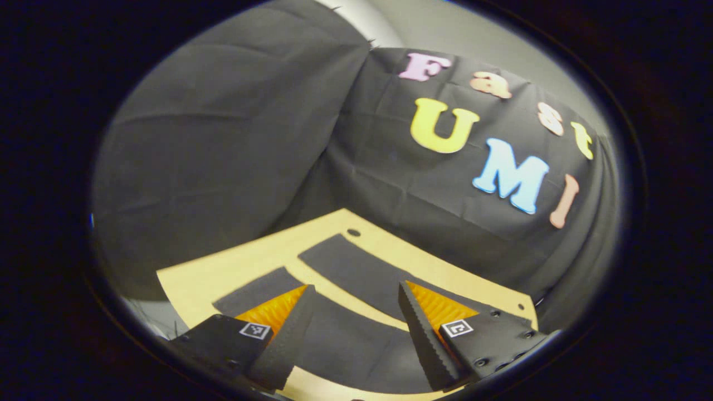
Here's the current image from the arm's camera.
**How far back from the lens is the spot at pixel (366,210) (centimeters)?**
About 106.9 centimetres

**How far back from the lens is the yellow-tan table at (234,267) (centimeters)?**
About 35.4 centimetres

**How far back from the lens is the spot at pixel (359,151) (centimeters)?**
About 110.5 centimetres

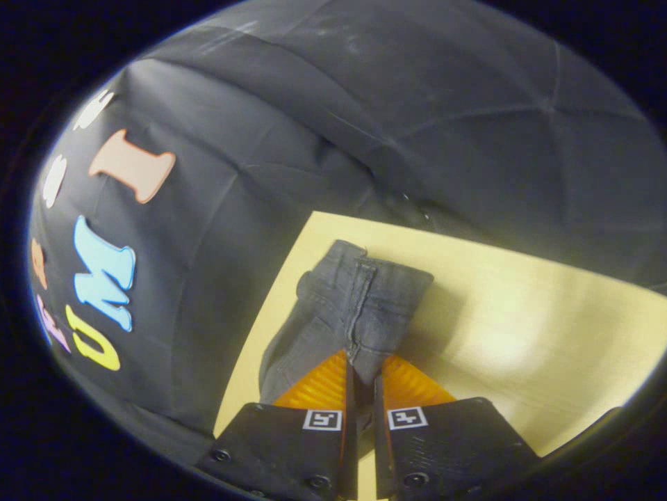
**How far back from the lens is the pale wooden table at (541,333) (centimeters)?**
About 9.9 centimetres

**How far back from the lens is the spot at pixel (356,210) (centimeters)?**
About 77.9 centimetres

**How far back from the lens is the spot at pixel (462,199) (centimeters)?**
About 50.2 centimetres

